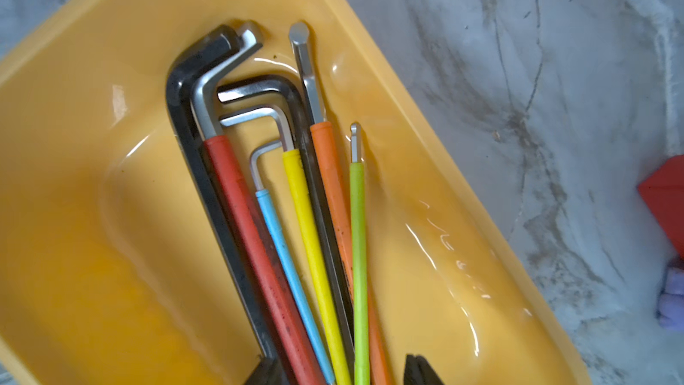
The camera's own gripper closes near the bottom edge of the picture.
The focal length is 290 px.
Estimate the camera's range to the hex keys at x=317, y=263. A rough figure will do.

Roughly 6 inches.

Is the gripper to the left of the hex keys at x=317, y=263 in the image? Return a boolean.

false

